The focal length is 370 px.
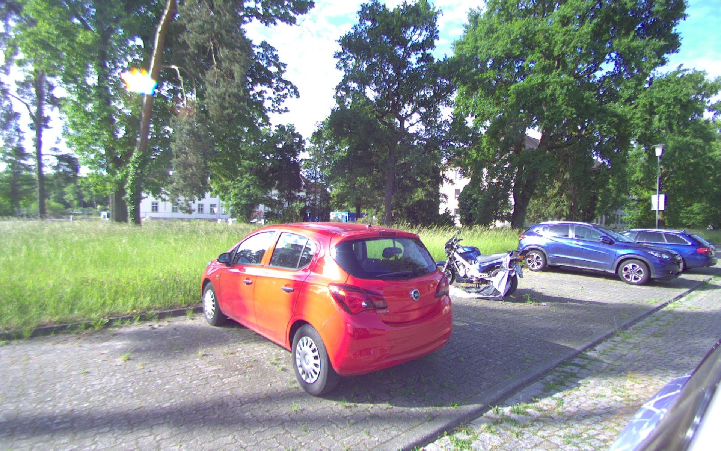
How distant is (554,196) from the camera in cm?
4869

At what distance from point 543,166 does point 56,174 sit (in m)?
41.5

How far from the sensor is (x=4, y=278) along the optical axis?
5353 millimetres

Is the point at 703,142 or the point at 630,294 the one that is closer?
the point at 630,294

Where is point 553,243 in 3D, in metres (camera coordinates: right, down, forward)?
(6.11, 0.67, 11.49)

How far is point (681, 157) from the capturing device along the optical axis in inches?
1959

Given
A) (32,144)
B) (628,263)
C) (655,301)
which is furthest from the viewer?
(32,144)

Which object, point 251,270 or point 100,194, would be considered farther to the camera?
point 100,194

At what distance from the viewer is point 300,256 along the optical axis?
3.97 metres

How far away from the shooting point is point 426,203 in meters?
35.6

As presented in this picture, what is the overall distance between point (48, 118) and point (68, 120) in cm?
1646

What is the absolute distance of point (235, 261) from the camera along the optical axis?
4785 mm

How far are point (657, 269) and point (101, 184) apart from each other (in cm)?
2794

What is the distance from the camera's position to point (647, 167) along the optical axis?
51.0 meters

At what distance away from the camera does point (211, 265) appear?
5.31 metres

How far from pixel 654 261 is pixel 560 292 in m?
3.46

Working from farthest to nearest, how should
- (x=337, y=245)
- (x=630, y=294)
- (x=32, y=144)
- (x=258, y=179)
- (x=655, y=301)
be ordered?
(x=258, y=179)
(x=32, y=144)
(x=630, y=294)
(x=655, y=301)
(x=337, y=245)

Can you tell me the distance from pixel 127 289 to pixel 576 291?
896 cm

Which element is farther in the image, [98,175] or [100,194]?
[100,194]

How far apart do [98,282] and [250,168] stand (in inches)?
1914

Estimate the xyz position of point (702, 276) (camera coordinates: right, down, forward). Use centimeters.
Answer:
(1085, 167, 1165)

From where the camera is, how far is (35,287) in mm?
5519

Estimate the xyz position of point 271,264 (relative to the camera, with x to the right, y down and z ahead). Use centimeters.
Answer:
(-92, 45, 409)
